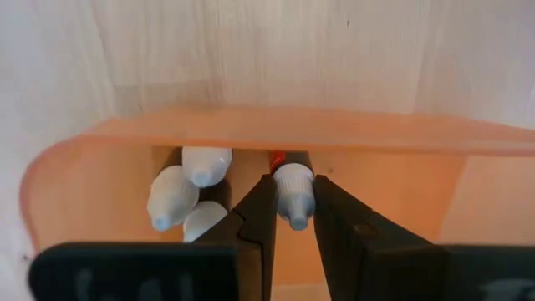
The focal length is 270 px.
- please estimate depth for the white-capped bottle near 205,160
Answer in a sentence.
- Along the camera's viewing axis, the white-capped bottle near 205,160 is 8.9 centimetres out.
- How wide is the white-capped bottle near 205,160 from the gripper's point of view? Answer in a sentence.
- The white-capped bottle near 205,160 is approximately 1.5 centimetres in width.
